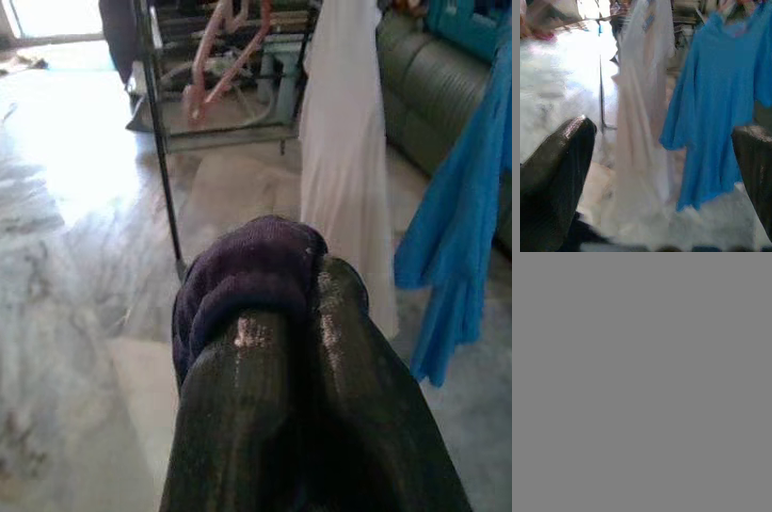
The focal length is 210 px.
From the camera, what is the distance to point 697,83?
0.477 m

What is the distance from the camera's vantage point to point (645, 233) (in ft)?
2.654

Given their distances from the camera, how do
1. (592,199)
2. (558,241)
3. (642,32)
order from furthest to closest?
1. (592,199)
2. (642,32)
3. (558,241)

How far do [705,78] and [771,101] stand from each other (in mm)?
350

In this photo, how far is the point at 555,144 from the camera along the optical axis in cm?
7.4

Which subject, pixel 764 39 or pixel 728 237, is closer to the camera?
pixel 764 39

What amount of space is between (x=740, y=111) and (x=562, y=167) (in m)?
0.618

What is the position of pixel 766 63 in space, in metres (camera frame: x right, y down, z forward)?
(0.343, -0.177, 0.601)

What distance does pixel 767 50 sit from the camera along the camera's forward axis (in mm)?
582

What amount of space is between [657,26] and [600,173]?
730mm

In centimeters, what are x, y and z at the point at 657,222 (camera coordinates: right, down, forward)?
(4.6, 37.7, 84.1)

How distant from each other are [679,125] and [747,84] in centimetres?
22.7

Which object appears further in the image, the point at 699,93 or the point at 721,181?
the point at 721,181

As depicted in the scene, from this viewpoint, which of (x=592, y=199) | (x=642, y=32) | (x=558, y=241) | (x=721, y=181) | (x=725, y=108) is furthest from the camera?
(x=592, y=199)

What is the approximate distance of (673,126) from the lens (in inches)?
20.99

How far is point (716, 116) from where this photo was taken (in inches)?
21.90

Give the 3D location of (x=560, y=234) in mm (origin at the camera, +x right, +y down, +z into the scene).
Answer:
(-27, 35, 70)

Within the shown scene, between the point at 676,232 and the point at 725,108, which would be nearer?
the point at 725,108

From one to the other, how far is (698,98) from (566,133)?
446 mm

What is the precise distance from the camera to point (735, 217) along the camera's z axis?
85.3cm

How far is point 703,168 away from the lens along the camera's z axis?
2.083ft

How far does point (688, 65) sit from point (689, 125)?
14.1cm

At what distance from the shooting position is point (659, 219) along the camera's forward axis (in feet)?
2.790
